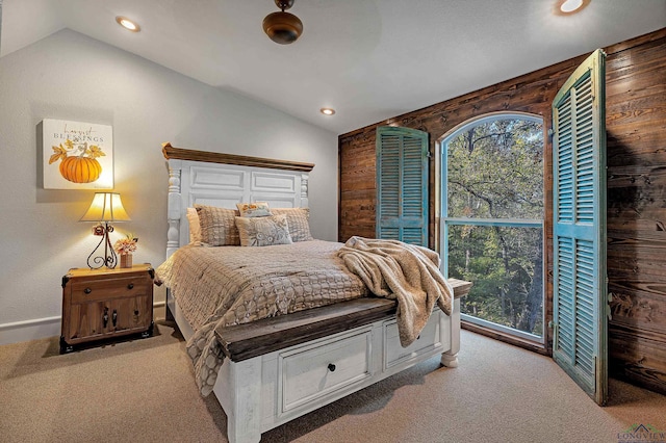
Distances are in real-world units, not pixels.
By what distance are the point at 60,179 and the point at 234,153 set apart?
1.66 metres

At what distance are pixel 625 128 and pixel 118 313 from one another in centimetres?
416

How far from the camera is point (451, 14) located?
7.13ft

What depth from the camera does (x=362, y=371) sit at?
1854mm

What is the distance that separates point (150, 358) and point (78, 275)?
3.01 ft

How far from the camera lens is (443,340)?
2305mm

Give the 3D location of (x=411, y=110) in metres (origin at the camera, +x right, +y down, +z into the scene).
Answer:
(0.90, -1.27, 3.65)

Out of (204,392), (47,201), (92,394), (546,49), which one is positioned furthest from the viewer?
(47,201)

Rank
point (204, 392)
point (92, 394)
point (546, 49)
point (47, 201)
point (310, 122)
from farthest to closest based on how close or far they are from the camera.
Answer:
point (310, 122) → point (47, 201) → point (546, 49) → point (92, 394) → point (204, 392)

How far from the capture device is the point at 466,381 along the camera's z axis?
7.13 ft

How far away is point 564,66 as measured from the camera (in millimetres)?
2475

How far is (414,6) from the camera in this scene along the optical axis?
2.15 m

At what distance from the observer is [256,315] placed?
5.27ft

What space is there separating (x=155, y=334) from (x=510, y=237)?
3421 mm

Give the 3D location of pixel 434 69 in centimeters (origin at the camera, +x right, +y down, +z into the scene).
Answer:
(89, -134, 280)

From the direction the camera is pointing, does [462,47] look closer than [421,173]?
Yes

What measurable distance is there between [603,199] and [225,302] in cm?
228

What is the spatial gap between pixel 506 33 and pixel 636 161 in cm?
125

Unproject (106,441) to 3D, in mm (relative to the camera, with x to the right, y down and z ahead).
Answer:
(-1140, 1109, 1608)

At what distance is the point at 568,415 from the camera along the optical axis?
182 cm

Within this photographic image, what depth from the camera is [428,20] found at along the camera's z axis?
2254 mm

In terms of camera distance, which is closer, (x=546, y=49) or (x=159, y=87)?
(x=546, y=49)

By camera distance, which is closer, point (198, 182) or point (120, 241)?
point (120, 241)
